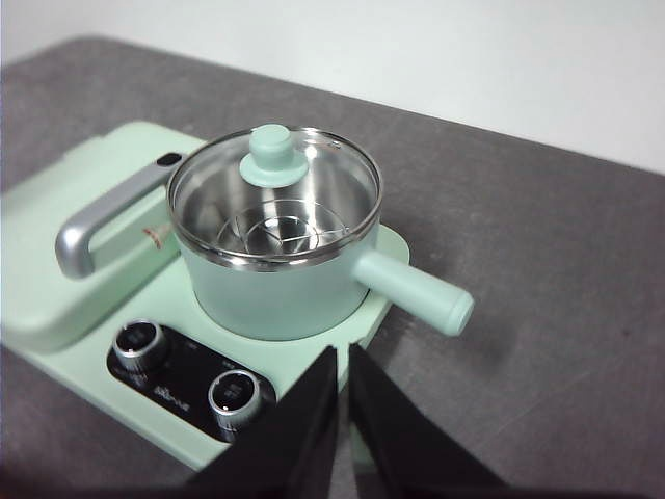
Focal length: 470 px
Q: To switch this shot from landscape to portrait, suppose you rotate it a quarter turn to the right, clockwise. Would the lid @ (271, 198) then sit below or above the side handle @ (73, 239)?
(A) above (B) below
A: B
Q: If the arm was aimed at the lid @ (271, 198) but stopped at the side handle @ (73, 239), on which side of its target did it miss, left or right?
(A) right (B) left
A: B
